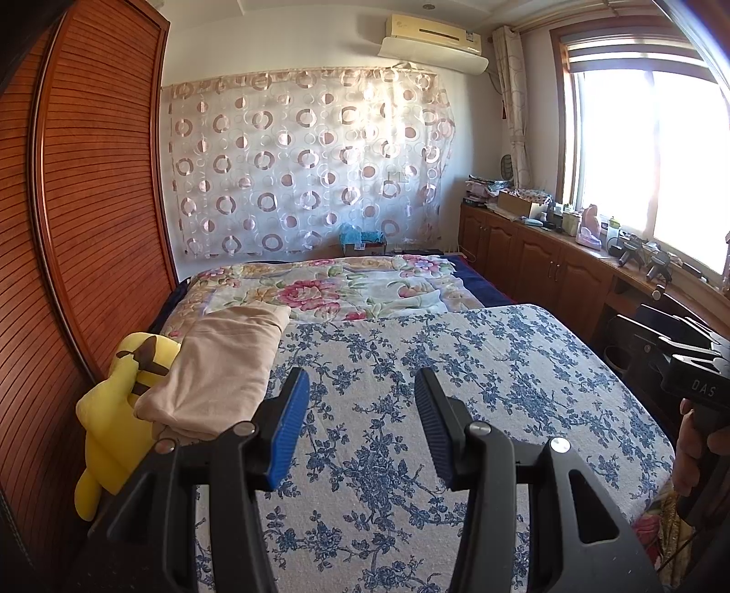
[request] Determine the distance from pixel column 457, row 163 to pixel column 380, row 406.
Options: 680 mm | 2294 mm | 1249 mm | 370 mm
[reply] 2294 mm
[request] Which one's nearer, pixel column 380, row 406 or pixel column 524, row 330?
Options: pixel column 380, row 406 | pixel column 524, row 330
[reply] pixel column 380, row 406
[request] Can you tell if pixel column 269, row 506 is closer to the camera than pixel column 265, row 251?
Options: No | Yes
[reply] Yes
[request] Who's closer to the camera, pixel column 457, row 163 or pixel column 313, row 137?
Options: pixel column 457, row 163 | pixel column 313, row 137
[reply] pixel column 313, row 137
